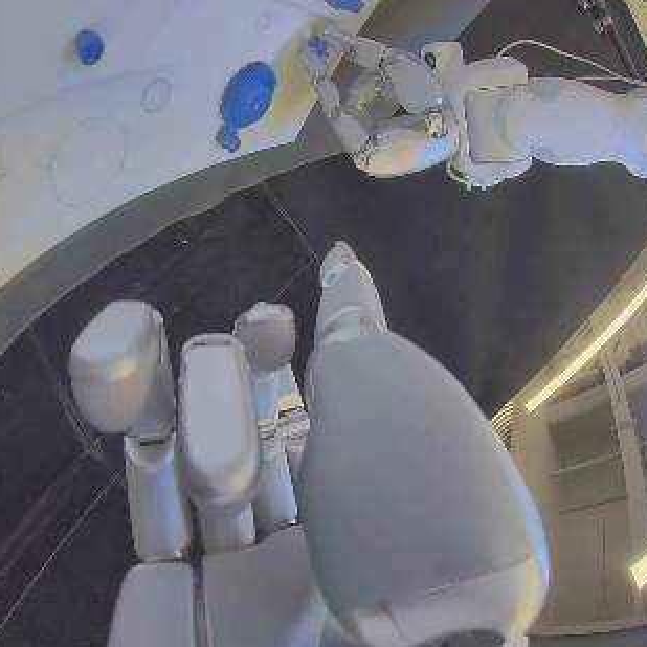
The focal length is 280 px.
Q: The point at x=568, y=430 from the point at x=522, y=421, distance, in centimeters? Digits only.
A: 86.5
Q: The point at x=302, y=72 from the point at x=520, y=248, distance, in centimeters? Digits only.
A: 82.6
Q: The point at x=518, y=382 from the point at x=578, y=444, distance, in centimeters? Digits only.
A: 212.0
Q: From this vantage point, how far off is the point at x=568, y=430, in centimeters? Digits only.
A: 212.6
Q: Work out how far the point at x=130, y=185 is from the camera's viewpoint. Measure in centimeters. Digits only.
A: 21.2
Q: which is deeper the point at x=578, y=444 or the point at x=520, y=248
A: point at x=578, y=444
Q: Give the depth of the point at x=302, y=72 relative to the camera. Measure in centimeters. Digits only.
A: 28.7
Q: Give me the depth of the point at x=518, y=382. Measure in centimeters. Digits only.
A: 98.8
